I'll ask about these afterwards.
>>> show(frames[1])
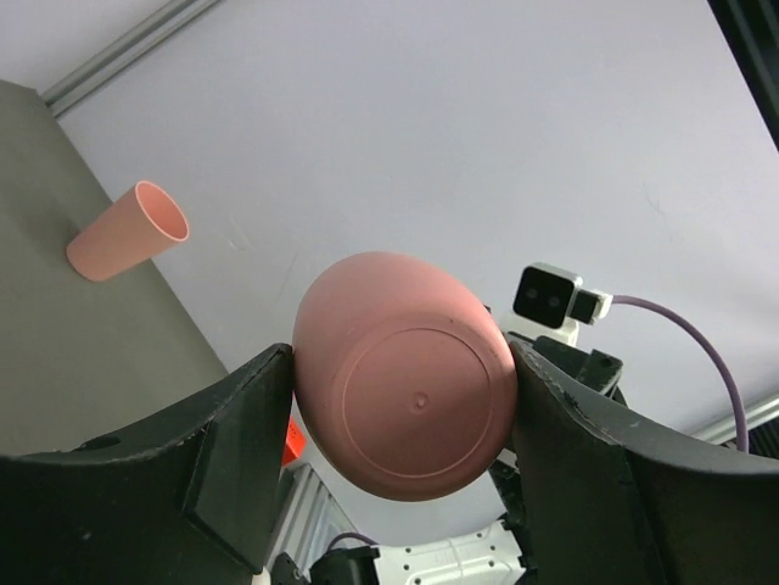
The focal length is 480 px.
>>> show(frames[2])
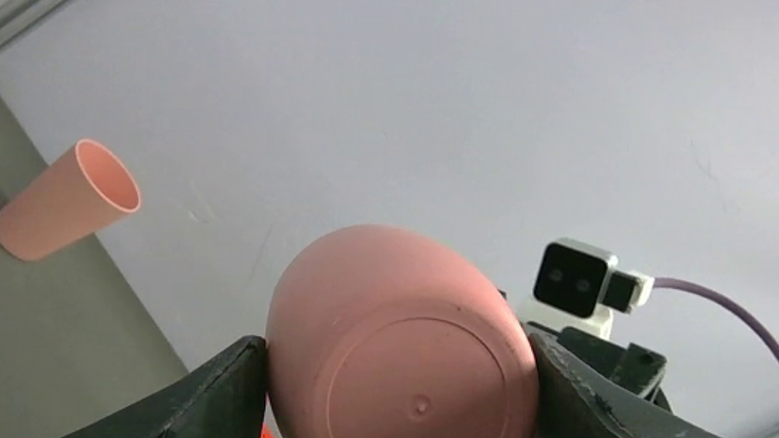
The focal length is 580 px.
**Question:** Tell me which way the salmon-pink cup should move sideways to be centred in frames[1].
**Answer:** right

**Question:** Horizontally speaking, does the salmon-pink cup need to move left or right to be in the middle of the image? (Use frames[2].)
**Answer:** right

